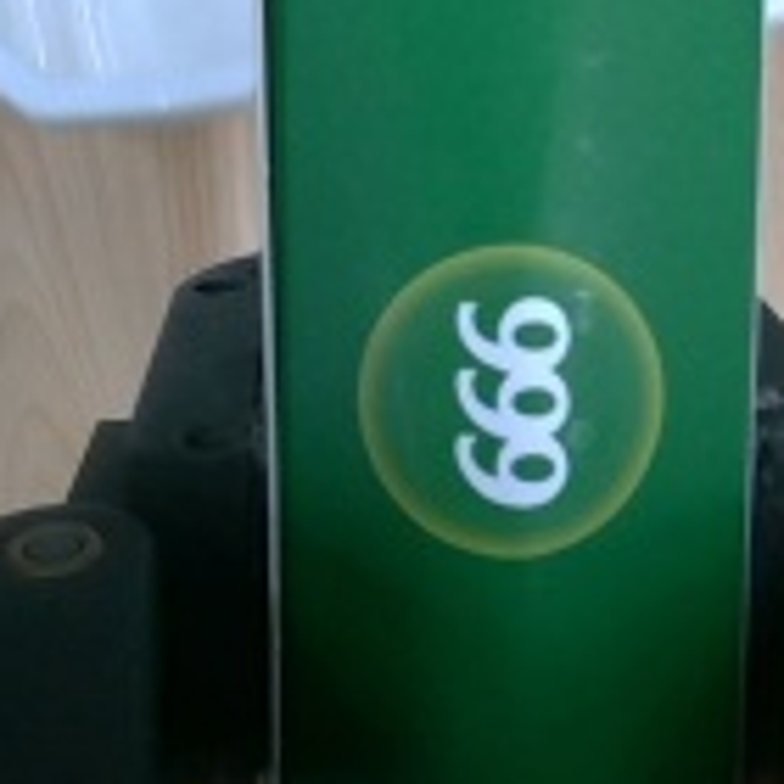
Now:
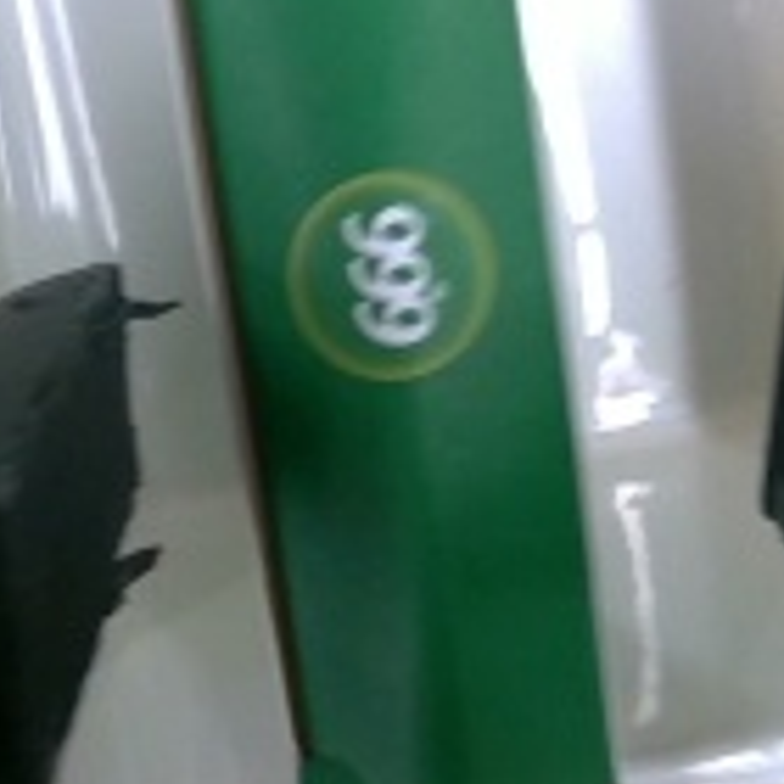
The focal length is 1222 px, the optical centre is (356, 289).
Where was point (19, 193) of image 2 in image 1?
out of view
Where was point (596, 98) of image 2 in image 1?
out of view
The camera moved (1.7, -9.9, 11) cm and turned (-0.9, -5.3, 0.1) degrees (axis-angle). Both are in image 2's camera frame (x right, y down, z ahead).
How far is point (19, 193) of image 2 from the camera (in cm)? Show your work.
In image 1: out of view, so can't triangulate
Estimated depth ≈ 24.1 cm
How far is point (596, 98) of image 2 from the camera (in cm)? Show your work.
In image 1: out of view, so can't triangulate
Estimated depth ≈ 23.9 cm
